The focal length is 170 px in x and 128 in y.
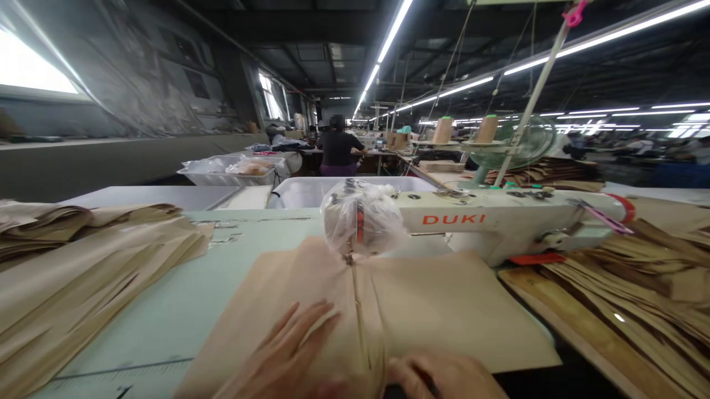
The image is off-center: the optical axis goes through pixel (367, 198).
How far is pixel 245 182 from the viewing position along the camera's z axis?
1.38m

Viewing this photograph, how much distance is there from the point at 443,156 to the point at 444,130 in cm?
110.5

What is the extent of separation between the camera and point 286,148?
2082 mm

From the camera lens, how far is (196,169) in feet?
4.52

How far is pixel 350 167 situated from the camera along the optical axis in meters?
1.92

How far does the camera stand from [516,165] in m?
0.82

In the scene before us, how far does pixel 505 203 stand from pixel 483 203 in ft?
0.14

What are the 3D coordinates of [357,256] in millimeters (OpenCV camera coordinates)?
(-24, 184, 408)

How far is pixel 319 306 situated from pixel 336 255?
0.507 ft

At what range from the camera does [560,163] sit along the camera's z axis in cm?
84.7

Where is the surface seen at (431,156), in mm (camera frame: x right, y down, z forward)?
(576, -505, 1551)

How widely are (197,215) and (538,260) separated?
3.141 feet

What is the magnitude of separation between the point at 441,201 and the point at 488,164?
2.852ft

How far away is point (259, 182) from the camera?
4.382 feet

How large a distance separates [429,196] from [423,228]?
0.07 meters

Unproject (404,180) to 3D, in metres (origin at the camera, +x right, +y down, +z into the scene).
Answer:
(0.287, -0.179, 1.321)

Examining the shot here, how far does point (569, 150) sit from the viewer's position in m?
2.06

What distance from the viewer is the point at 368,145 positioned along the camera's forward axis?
220.5cm
